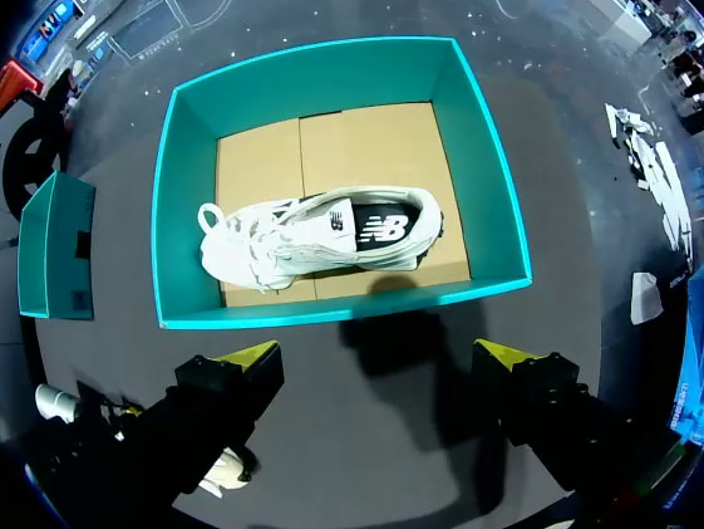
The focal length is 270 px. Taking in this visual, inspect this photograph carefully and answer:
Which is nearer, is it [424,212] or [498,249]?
[424,212]

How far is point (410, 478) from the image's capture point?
323mm

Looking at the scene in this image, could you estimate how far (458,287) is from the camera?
0.250 m

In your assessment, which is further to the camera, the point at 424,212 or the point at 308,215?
the point at 308,215

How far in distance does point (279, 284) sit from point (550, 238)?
0.408 metres

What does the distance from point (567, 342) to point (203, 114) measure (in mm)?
678

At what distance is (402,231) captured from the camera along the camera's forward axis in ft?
0.987

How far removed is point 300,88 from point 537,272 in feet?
1.437

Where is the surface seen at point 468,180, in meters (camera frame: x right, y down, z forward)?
(0.143, -0.103, 0.294)

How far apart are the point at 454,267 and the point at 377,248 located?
0.117 meters

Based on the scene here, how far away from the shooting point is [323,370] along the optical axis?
345 mm

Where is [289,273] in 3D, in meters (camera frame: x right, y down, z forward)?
(-0.067, 0.010, 0.279)

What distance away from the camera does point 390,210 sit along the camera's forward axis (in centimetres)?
30.2

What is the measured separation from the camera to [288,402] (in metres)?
0.344

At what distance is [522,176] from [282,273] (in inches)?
15.11

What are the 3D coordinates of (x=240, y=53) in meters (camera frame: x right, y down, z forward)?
(-0.252, -0.437, 0.396)

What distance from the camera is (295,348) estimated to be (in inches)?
13.72

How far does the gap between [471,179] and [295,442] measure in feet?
1.466

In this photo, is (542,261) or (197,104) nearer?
(197,104)

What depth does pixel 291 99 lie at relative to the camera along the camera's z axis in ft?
1.047

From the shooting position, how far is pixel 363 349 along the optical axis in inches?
13.52

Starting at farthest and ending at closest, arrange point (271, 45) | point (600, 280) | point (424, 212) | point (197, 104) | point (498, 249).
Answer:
1. point (271, 45)
2. point (600, 280)
3. point (197, 104)
4. point (498, 249)
5. point (424, 212)

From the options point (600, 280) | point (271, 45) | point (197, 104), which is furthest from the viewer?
point (271, 45)
